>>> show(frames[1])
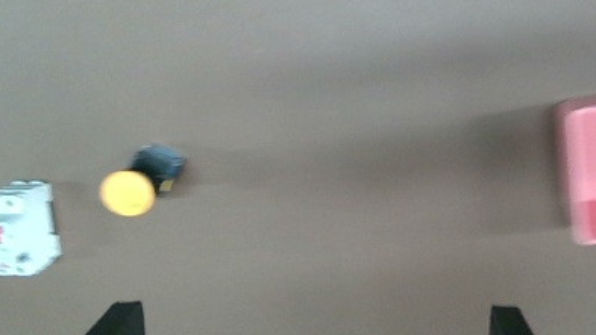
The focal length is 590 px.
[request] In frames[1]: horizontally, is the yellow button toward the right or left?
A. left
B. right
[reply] A
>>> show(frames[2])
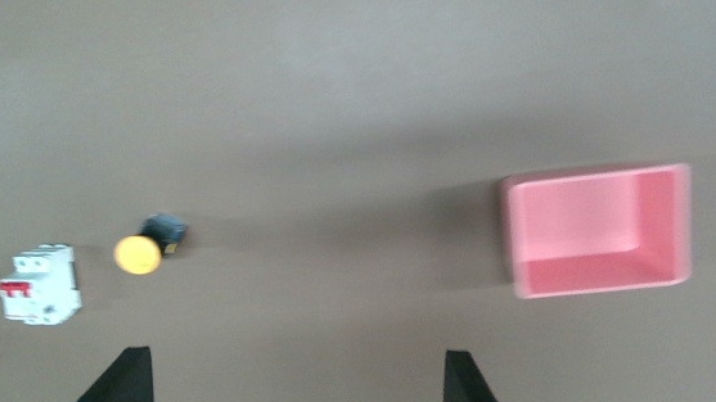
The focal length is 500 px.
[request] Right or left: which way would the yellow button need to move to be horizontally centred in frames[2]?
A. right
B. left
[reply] A
